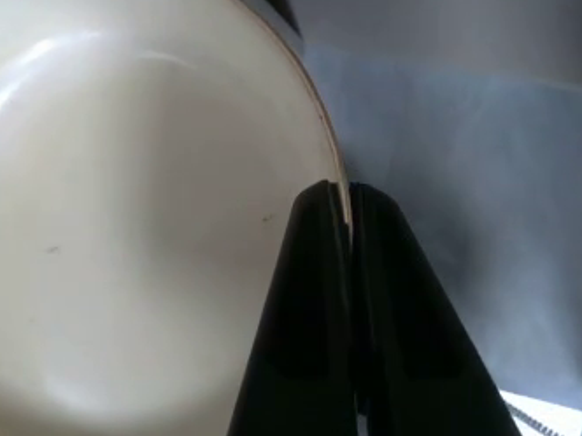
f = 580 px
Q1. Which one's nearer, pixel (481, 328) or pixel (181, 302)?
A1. pixel (181, 302)

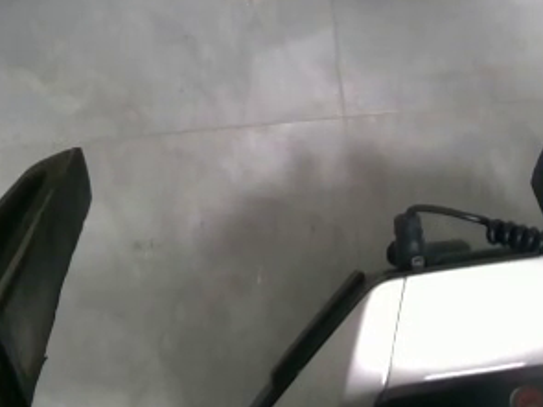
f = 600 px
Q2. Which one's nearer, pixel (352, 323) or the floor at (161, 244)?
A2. pixel (352, 323)

